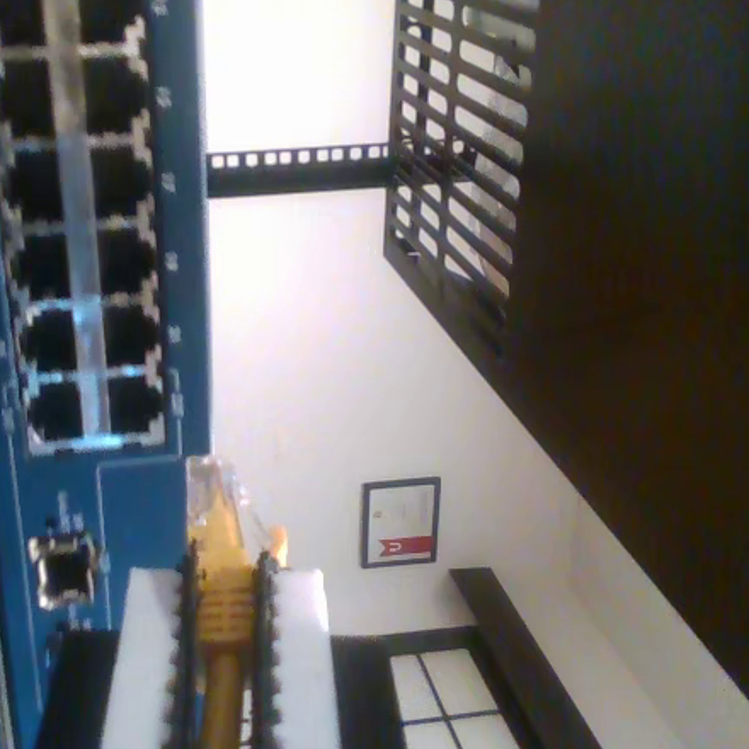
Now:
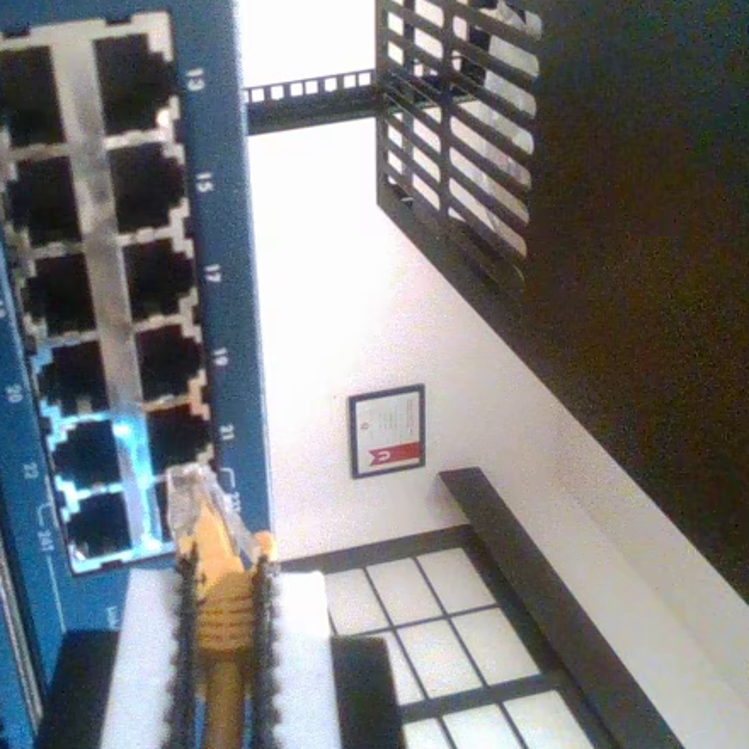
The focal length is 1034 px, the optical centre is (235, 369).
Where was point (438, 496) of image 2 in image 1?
[447, 593]
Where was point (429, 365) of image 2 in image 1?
[444, 456]
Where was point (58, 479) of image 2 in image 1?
[22, 361]
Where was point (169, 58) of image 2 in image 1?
out of view
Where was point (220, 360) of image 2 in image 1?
[171, 265]
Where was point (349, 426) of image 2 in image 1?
[362, 513]
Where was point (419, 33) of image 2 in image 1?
[427, 92]
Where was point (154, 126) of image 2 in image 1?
[122, 41]
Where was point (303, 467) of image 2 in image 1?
[312, 552]
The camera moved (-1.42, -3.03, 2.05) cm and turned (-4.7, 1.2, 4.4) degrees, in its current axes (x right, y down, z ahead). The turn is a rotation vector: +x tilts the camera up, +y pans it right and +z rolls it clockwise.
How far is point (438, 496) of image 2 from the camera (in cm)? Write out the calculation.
Match in image 1: (447, 593)
Lens distortion: small
With the camera's turn undone = (447, 593) rotated by (4.7, -1.2, -4.4) degrees = (435, 489)
Parallax in y = 489 − 496 = -7 px, too small to triangulate
Estimated depth ≈ 460.0 cm
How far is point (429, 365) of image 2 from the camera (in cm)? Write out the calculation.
Match in image 1: (444, 456)
Lens distortion: small
With the camera's turn undone = (444, 456) rotated by (4.7, -1.2, -4.4) degrees = (424, 356)
Parallax in y = 356 − 365 = -9 px, too small to triangulate
Estimated depth ≈ 414.0 cm
